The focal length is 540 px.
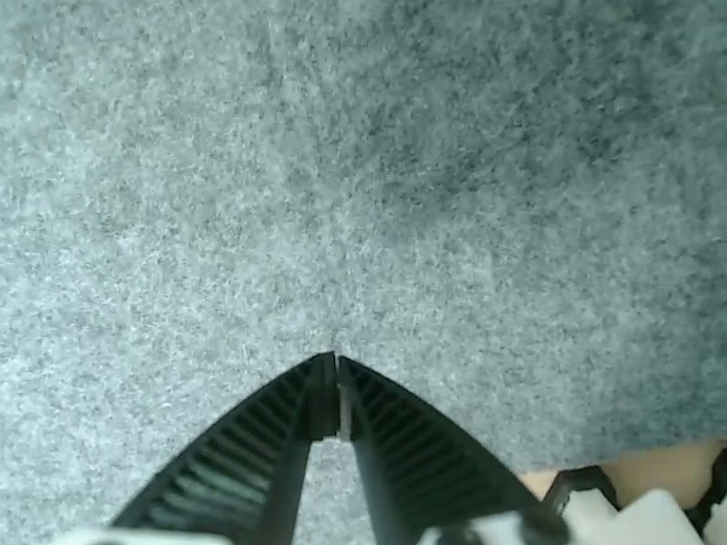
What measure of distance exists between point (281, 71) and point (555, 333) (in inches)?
4.52

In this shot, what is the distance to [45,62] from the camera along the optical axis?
159mm

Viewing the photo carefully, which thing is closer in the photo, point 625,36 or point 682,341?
point 625,36

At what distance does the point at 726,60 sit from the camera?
0.478 ft

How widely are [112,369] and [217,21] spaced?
0.120 m

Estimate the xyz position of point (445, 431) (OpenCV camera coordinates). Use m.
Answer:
(0.015, 0.030, 0.101)

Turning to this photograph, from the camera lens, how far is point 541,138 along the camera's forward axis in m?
0.155

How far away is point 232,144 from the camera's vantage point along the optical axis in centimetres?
16.2

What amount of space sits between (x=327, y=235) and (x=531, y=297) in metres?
0.066

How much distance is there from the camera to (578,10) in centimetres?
14.4

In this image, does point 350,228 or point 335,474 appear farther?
point 335,474

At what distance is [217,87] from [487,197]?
0.278ft

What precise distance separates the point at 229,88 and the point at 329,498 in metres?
0.146

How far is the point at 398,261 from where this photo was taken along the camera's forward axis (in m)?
0.170

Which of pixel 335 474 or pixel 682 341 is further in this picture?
pixel 335 474

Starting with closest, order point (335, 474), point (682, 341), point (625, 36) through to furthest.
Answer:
point (625, 36), point (682, 341), point (335, 474)

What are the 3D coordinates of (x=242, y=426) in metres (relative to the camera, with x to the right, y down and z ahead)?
(-0.023, 0.030, 0.105)

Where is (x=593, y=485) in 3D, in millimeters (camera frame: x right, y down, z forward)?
(80, 74, 190)

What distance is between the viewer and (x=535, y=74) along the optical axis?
0.493 ft

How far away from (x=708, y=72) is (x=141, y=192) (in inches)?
6.53

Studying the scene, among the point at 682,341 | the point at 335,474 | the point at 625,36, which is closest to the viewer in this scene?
the point at 625,36

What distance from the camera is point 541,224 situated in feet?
0.535

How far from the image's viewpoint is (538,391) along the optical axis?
178 mm
